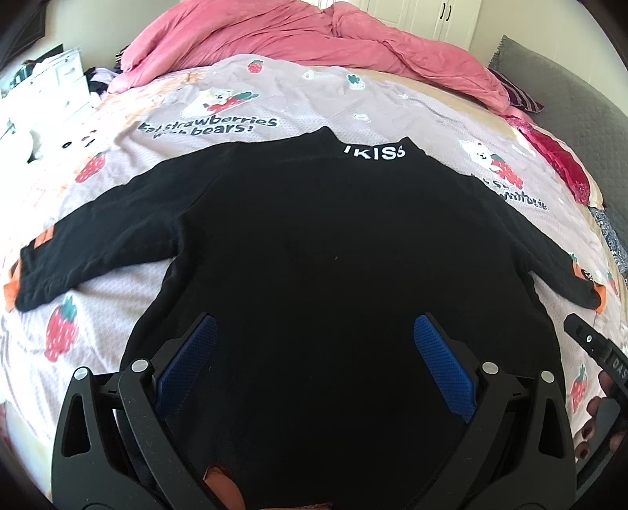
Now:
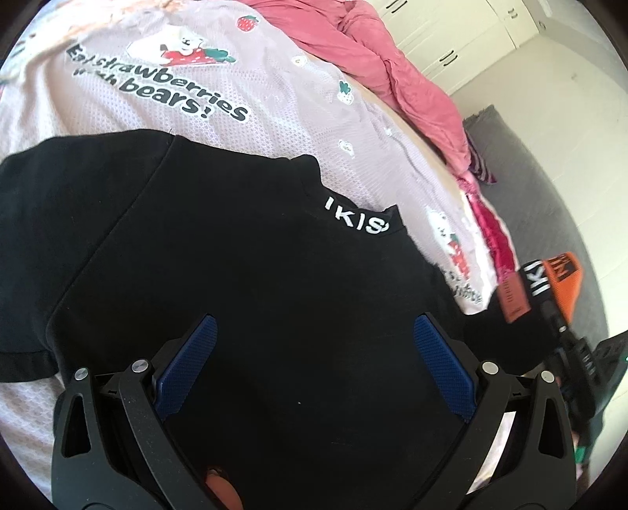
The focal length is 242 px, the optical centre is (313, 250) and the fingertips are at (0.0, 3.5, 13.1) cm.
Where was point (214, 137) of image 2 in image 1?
[260, 138]
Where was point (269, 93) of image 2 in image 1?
[289, 104]
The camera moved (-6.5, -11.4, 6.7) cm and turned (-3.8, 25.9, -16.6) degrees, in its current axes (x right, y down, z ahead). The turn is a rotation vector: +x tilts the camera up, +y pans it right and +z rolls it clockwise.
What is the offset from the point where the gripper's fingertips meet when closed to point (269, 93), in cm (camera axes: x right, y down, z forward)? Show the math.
Match in image 1: (289, 104)
Lens distortion: too large to triangulate
Depth ~ 25.0 cm
Right of the camera ~ -5.4 cm
Down from the camera ~ -19.3 cm
From the fingertips = (right, down, depth) - fingertips = (-5.4, -19.3, 25.0) - (0.0, 3.5, 13.1) = (-5.4, -22.8, 11.9) cm
Would closing now pinch that exact spot? no
